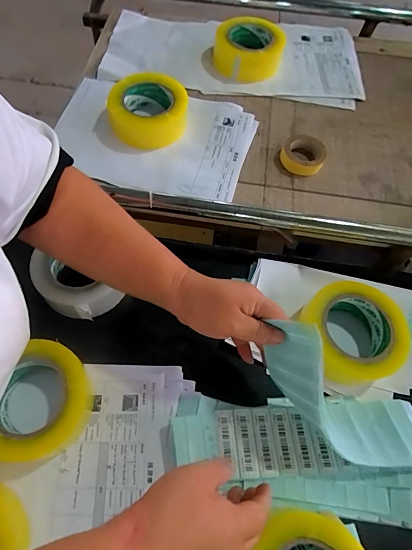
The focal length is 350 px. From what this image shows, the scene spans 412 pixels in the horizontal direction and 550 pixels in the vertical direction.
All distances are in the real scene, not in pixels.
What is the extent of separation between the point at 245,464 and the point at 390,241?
1.167 feet

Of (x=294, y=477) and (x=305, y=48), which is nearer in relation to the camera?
(x=294, y=477)

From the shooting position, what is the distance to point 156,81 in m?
0.57

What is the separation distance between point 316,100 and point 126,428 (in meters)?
0.65

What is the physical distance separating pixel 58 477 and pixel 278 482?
0.25 meters

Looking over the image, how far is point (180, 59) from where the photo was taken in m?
0.68

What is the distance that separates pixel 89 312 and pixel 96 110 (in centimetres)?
36.1

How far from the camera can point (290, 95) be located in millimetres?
671

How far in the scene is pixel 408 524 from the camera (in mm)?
403

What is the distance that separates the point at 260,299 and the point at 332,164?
357 millimetres

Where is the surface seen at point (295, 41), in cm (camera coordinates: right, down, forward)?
(18.5, -49.4, 75.9)

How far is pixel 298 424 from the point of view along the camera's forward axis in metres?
0.44

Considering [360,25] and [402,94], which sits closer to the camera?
[402,94]

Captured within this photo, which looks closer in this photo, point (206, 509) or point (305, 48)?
point (206, 509)

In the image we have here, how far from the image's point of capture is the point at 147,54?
0.68 m

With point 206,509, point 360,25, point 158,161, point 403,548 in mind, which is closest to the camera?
point 206,509

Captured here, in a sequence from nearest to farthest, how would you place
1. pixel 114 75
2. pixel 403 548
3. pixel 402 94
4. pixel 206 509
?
1. pixel 206 509
2. pixel 403 548
3. pixel 114 75
4. pixel 402 94

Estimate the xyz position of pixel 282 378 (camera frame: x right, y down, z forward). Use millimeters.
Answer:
(83, 115, 399)

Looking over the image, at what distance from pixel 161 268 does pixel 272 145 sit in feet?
1.23

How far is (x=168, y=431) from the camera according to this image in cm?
41.9

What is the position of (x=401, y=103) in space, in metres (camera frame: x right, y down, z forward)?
(0.367, -0.327, 0.703)

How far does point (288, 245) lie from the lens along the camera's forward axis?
1.940 feet

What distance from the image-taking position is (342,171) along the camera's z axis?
0.61 metres
